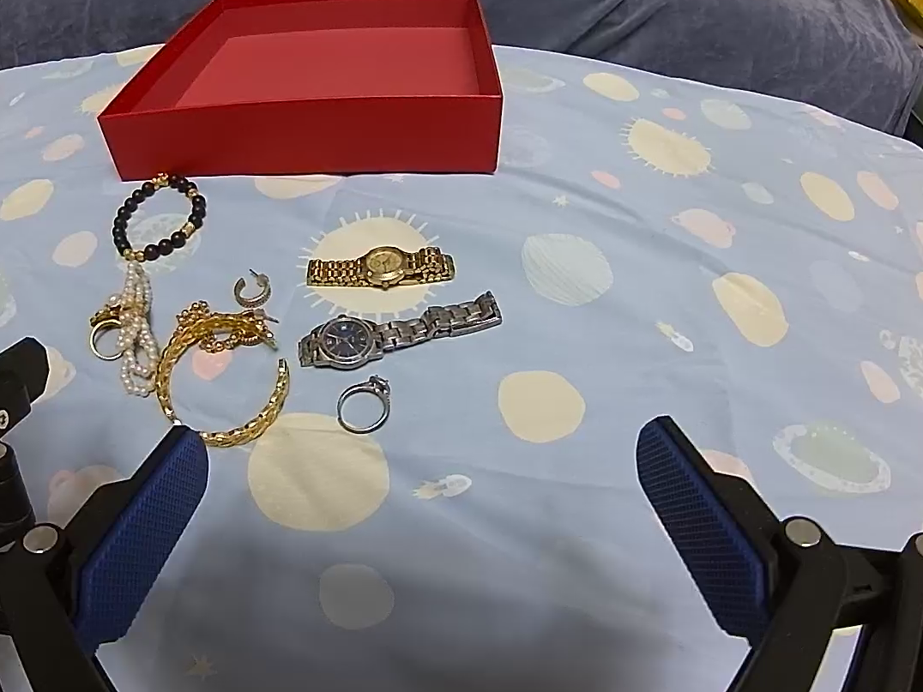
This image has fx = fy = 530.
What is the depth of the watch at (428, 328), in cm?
22.7
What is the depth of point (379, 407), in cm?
19.8
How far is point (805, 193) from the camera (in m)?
0.30
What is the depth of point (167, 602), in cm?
13.8
